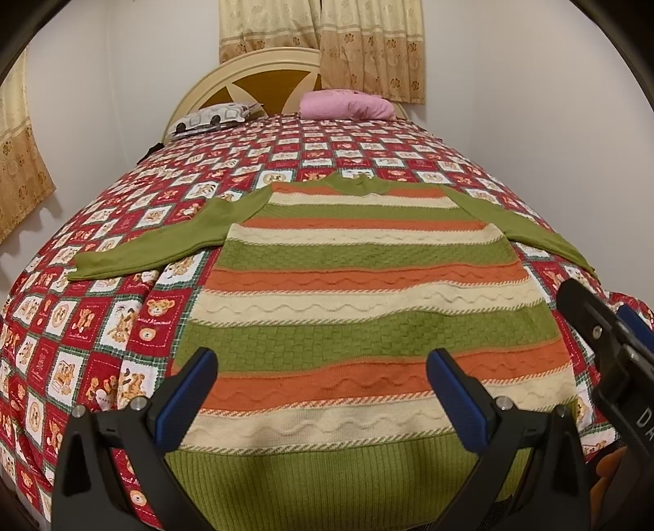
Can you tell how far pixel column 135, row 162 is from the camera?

60.0 in.

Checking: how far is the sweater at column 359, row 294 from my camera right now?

9.5 in.

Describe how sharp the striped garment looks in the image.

Sharp and in focus

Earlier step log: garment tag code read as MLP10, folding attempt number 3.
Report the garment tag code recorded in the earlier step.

The garment tag code was MLP10.

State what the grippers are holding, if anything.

Nothing, they are open and empty

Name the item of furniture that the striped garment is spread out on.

The bed

